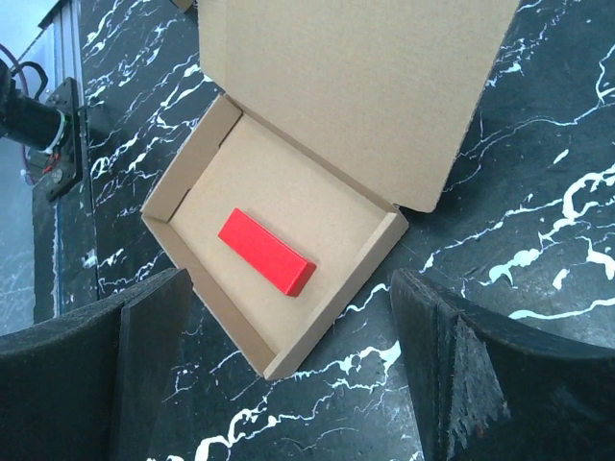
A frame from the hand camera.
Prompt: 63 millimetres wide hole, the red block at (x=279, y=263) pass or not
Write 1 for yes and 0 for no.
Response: 1

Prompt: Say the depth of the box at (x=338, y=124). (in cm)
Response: 23.5

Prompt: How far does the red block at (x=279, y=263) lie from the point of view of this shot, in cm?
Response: 27.0

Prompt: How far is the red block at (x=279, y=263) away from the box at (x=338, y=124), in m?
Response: 0.104

